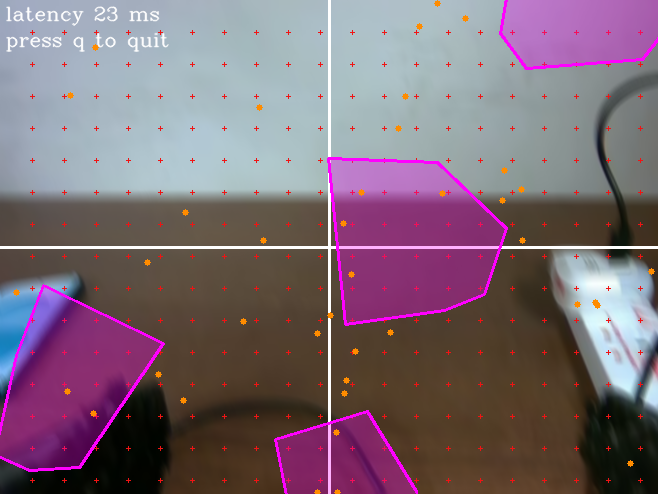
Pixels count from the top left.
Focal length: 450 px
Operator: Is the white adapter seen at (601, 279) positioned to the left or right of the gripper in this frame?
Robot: right
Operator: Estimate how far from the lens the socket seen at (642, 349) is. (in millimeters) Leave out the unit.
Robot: 314
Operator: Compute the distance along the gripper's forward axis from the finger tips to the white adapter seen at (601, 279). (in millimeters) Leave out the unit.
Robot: 228
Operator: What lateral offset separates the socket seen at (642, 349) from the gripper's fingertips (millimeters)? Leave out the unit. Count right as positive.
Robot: 183
